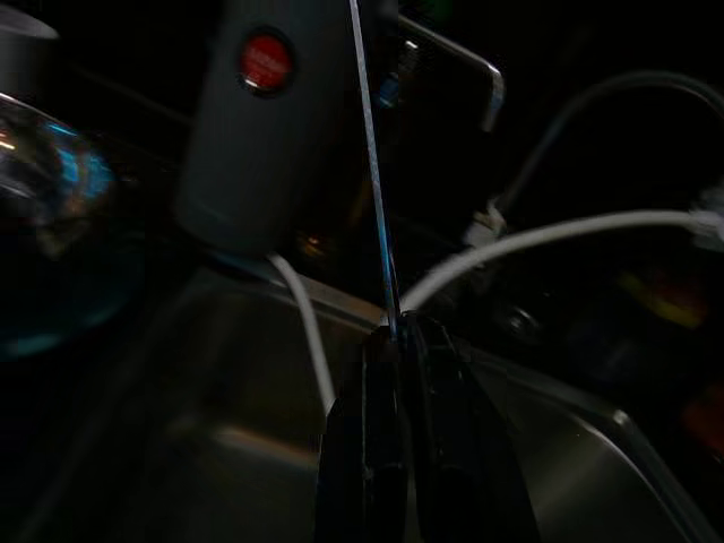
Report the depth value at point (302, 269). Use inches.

18 in

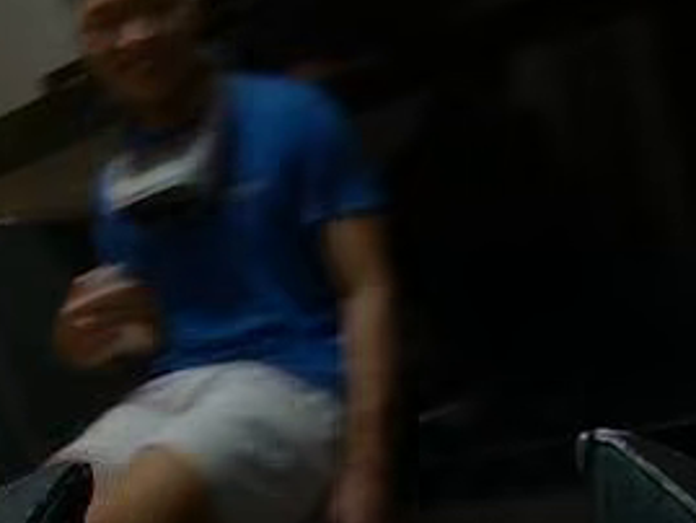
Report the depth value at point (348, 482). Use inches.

45 in

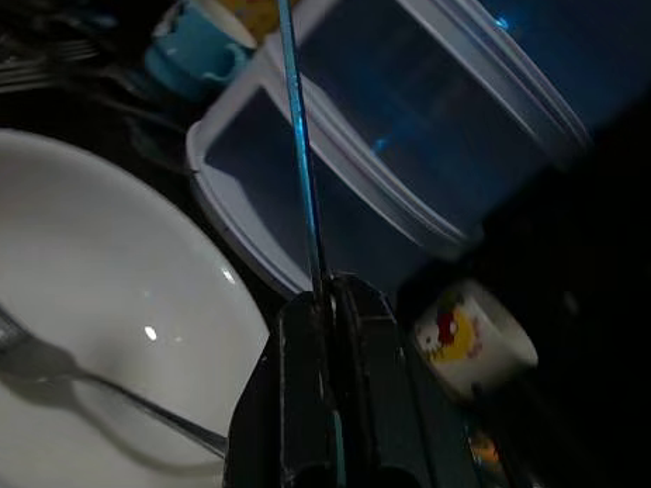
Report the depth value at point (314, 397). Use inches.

3 in

